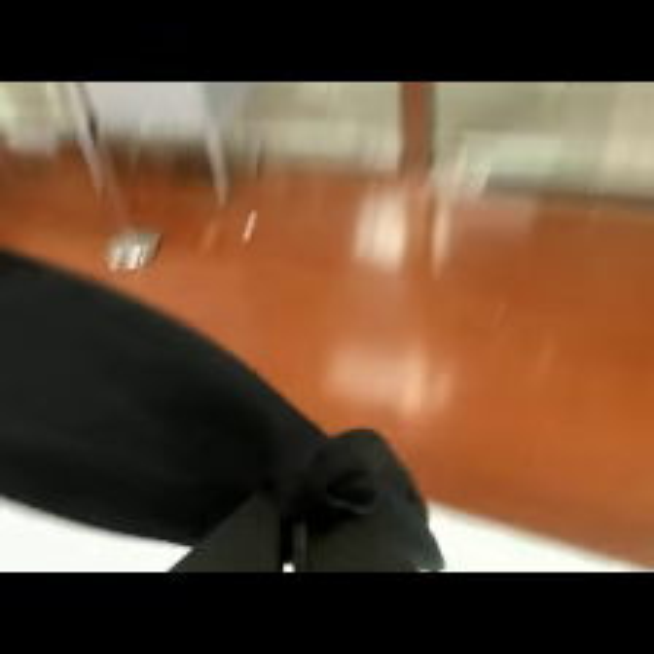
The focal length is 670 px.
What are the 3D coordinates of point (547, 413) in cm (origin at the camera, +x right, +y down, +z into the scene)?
(82.0, 15.2, 208.3)

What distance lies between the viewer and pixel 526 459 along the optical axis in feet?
6.44

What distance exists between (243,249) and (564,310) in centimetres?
138.5

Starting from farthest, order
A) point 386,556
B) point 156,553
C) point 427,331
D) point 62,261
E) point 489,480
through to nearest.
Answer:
point 62,261, point 427,331, point 489,480, point 156,553, point 386,556

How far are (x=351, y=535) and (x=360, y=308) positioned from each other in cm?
249.3

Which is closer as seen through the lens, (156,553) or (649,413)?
(156,553)

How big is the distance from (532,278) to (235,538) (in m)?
2.66

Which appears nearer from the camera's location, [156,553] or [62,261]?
[156,553]

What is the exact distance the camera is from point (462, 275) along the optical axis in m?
2.67

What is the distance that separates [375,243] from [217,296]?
0.73m

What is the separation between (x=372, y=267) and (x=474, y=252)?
42.6 centimetres

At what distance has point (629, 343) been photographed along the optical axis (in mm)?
2260

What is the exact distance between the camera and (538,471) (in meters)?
1.93

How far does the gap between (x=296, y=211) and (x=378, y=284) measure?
0.73 metres

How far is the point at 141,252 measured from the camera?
3.13 metres

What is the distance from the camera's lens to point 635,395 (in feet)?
6.85

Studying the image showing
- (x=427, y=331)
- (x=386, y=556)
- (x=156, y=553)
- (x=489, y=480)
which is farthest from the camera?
(x=427, y=331)

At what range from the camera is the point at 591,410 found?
207.0 centimetres

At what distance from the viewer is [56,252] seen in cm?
322.8

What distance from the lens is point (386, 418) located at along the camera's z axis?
2.16m

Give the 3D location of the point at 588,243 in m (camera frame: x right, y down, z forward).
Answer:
(1.222, -0.484, 2.692)

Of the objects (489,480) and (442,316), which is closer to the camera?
(489,480)

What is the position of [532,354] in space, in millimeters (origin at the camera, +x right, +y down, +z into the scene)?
(850, -33, 2285)
